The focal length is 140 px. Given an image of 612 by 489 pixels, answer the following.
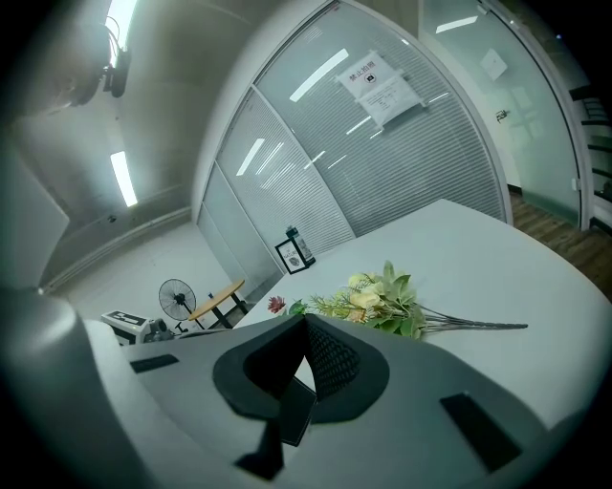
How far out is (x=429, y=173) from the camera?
2.148ft

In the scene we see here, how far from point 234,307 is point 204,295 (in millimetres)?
810

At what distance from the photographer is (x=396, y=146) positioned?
2.269 feet

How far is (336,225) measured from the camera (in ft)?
3.794

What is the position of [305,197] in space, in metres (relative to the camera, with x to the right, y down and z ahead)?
(-0.007, -0.396, 1.193)

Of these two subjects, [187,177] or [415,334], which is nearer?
[415,334]

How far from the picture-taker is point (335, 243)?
1234 mm

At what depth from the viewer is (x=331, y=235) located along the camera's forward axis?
1.222 m

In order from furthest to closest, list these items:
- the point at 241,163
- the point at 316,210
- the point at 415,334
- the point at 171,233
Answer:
the point at 171,233 → the point at 241,163 → the point at 316,210 → the point at 415,334

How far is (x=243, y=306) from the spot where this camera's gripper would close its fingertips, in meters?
2.398

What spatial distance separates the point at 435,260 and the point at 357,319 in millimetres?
246

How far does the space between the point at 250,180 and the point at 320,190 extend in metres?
0.876

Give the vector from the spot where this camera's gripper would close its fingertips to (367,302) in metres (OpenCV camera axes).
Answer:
(0.107, 0.043, 0.110)

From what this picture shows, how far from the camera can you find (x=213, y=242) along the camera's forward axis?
2.933 metres

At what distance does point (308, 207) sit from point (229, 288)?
1677 millimetres

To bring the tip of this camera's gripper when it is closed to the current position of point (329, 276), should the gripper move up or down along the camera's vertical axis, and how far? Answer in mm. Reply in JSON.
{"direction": "down", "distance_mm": 77}

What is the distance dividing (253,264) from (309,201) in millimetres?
1515

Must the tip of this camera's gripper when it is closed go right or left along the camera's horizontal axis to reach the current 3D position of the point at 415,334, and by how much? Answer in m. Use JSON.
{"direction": "right", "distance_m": 0.152}

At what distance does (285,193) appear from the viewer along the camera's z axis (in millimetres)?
1290

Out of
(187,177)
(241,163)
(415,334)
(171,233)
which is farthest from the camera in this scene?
(171,233)

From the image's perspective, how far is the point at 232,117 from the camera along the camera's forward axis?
46.08 inches

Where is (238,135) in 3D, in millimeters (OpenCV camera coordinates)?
(-737, -1185, 1270)

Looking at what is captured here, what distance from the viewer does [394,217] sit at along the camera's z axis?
891mm

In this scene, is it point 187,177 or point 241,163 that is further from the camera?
point 187,177

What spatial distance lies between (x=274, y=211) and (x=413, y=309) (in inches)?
57.37

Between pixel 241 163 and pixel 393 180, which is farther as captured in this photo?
pixel 241 163

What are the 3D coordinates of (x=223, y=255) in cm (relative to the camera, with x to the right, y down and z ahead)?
(-182.3, 25.7, 291.6)
